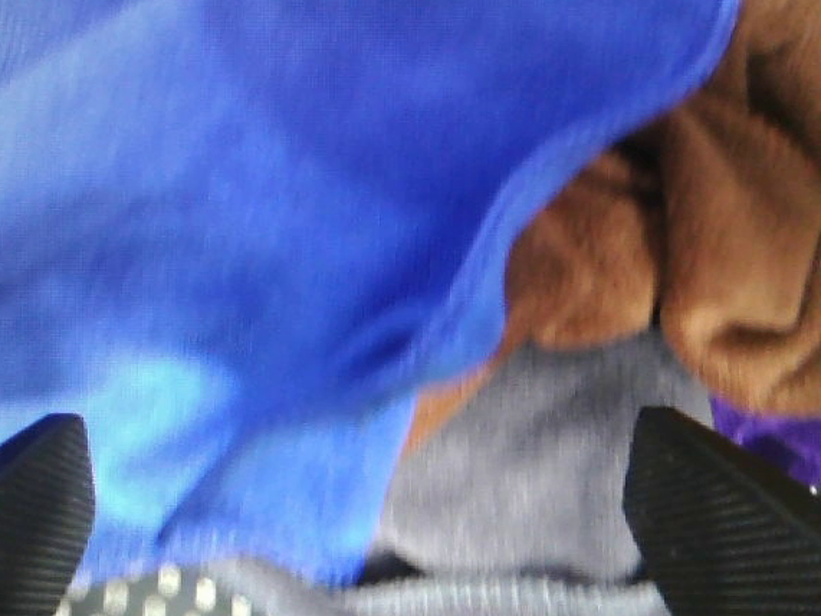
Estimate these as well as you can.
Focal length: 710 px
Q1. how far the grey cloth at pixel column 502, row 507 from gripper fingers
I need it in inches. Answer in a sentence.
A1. The separation between the fingertips and the grey cloth at pixel column 502, row 507 measures 2 in.

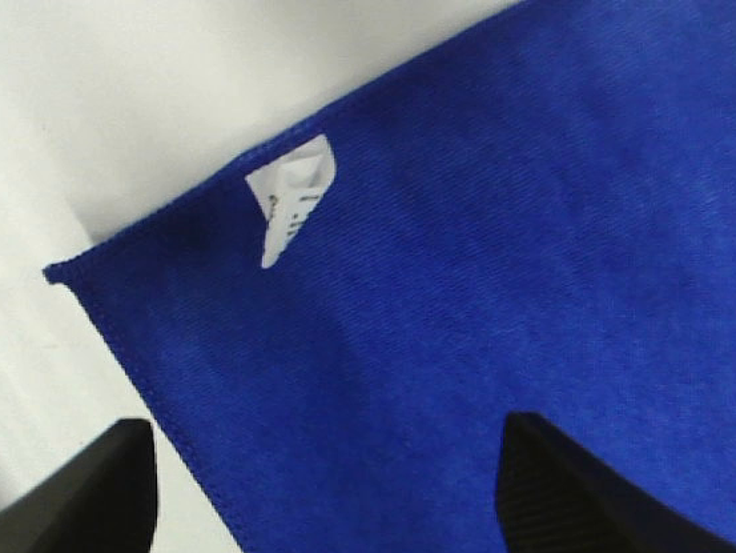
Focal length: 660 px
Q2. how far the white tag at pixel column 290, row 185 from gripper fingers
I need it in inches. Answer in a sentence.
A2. The separation between the fingertips and the white tag at pixel column 290, row 185 measures 4 in.

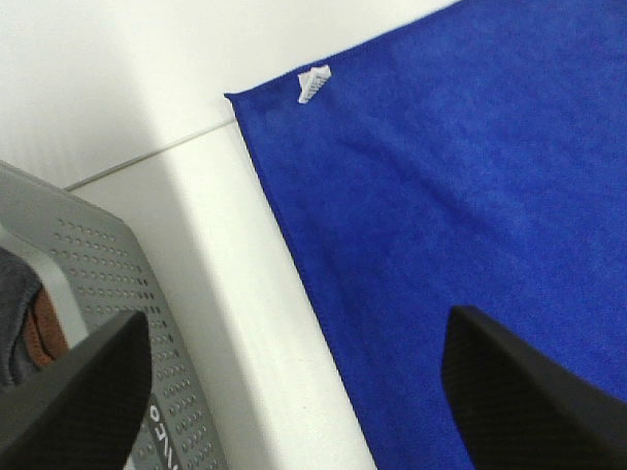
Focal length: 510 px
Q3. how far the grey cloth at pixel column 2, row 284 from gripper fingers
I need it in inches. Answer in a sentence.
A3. The separation between the fingertips and the grey cloth at pixel column 2, row 284 measures 12 in.

